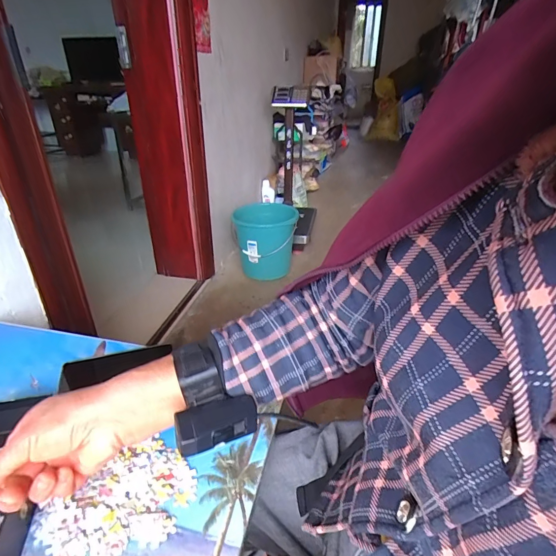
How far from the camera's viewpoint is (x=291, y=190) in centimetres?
241.0

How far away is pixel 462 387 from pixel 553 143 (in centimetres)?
12.7

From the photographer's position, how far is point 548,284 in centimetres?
13.5

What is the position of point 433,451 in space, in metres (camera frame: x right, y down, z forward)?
(0.087, 0.098, 0.208)

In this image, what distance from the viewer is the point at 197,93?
56.23 inches

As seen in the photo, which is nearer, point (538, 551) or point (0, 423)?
point (538, 551)

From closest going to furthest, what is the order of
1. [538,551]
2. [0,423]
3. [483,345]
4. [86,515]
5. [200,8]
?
[538,551] → [483,345] → [86,515] → [0,423] → [200,8]

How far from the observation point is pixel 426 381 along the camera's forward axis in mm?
224

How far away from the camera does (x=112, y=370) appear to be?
0.569 m

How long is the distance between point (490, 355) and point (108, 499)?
1.279 feet

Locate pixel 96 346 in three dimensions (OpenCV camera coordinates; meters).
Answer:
(-0.297, 0.111, 0.605)

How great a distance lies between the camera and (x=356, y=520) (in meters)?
0.278

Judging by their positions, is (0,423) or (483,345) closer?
(483,345)

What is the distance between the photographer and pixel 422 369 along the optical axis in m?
0.229

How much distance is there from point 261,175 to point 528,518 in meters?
2.615

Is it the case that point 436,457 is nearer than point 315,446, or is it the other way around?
point 436,457

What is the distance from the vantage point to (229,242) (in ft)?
6.636

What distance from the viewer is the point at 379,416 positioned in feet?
1.024

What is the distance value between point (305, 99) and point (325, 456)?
195.2 centimetres

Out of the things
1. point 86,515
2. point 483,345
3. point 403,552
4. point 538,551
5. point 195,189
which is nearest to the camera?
point 538,551

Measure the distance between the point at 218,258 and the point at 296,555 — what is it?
1619 millimetres

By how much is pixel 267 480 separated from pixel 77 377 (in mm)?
319

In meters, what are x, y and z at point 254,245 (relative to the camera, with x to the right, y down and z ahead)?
(-0.106, -0.145, 1.644)
